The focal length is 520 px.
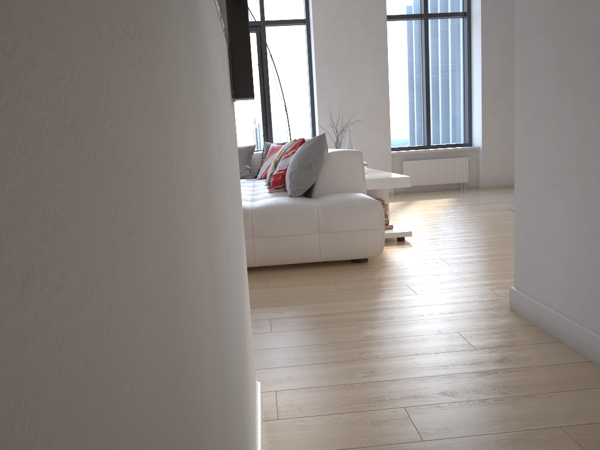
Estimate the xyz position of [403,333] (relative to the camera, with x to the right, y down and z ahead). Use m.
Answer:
(0.42, 0.44, 2.12)

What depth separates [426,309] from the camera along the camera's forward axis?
7.87 ft

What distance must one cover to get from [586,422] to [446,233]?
9.48 feet

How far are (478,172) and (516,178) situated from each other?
18.2 feet

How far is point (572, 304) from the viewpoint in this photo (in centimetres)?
189

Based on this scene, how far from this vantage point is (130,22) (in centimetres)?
24

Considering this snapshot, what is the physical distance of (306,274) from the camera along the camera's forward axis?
3176 millimetres

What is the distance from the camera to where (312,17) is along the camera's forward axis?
6930mm

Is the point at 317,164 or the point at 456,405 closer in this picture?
the point at 456,405

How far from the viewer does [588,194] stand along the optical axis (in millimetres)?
1751

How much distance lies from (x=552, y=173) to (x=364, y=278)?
1.30 metres

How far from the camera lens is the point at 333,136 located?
23.4 ft

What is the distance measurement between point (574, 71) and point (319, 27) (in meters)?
5.58

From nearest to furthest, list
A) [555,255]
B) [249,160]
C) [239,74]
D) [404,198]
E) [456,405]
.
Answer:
[239,74] < [456,405] < [555,255] < [249,160] < [404,198]

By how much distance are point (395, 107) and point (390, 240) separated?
159 inches

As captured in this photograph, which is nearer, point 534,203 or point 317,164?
point 534,203

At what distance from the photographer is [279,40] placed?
24.1 ft

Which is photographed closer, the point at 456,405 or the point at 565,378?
the point at 456,405

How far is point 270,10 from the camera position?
23.8 feet

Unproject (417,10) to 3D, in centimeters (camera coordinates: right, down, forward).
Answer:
(168, -307, 743)

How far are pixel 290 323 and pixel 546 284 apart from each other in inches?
42.3

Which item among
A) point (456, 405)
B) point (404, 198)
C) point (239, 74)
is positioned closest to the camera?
point (239, 74)

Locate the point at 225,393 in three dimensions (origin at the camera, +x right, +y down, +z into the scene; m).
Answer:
(-0.08, 0.18, 0.57)
